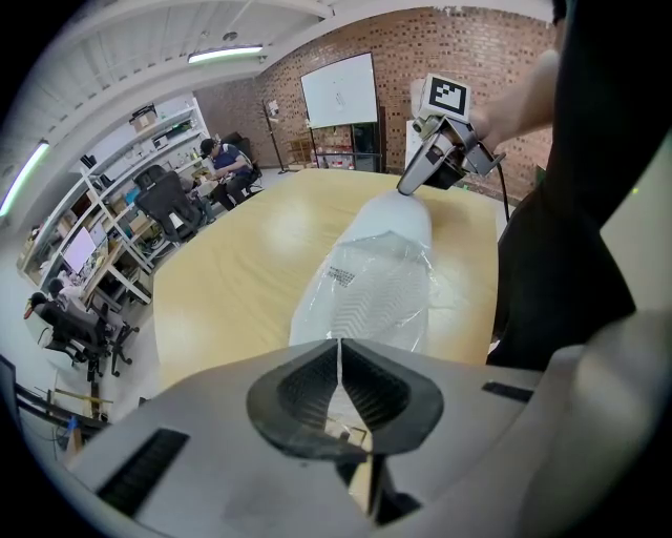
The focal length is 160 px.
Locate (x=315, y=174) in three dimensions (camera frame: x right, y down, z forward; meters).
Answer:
(-0.068, -0.289, 0.476)

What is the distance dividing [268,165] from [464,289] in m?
5.312

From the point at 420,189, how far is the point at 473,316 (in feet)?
0.949

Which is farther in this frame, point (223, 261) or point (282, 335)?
point (223, 261)

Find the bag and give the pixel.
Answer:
(362, 277)

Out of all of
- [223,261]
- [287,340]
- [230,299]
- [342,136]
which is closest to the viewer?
[287,340]

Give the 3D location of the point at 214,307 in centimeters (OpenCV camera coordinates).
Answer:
(-17.6, 6.4, 19.1)

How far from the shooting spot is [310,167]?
301.5 centimetres

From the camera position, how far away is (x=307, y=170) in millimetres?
529

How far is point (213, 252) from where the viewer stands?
0.281 m

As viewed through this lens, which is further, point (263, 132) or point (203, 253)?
point (263, 132)

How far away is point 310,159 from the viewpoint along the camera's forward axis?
289.0cm

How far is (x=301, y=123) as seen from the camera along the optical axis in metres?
2.542

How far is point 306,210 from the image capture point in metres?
0.321

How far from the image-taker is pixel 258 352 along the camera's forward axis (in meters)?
0.143

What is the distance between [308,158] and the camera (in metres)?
2.903

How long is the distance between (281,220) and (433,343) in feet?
1.055
